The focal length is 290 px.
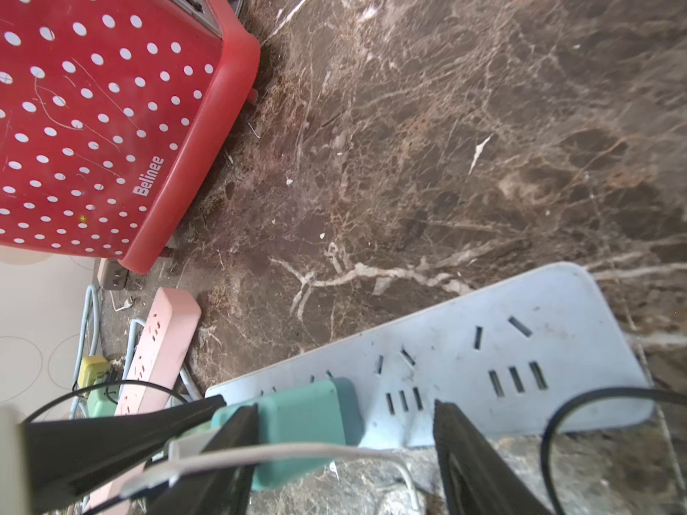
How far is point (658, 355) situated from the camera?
9.2cm

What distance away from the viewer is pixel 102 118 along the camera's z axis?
0.711 feet

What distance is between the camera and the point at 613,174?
104 millimetres

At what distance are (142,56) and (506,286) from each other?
26.5cm

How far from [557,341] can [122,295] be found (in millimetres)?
527

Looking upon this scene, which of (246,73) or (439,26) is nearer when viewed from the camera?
(439,26)

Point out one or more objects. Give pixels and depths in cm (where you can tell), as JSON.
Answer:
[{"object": "pale blue power strip", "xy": [517, 347], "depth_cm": 11.1}, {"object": "teal charger", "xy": [303, 418], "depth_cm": 10.7}, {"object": "white cable", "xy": [294, 450]}]

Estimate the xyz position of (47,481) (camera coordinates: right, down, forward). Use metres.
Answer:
(-0.097, 0.068, 0.096)

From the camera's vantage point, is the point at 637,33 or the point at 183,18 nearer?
the point at 637,33

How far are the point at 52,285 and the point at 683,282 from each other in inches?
32.99

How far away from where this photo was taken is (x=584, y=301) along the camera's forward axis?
0.102m

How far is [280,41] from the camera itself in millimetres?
254

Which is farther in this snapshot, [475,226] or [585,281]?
[475,226]

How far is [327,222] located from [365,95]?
79 mm

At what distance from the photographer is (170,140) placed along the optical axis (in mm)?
249

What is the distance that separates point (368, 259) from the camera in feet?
0.549

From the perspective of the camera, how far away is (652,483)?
0.090 m

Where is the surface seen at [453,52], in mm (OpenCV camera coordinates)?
(58, -100, 150)
